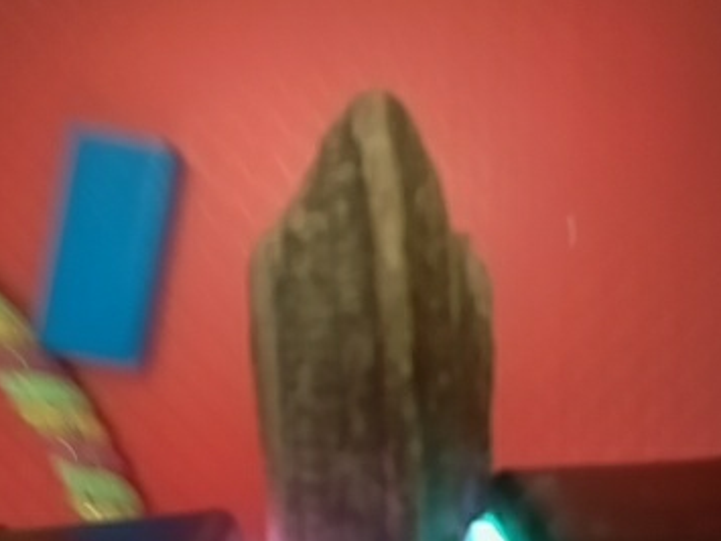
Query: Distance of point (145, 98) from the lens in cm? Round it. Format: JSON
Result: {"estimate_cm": 20}
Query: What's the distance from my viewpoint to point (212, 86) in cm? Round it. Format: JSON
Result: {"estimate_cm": 20}
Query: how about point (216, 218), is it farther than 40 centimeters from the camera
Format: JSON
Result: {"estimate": false}
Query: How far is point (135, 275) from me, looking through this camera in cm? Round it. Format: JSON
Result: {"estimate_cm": 19}
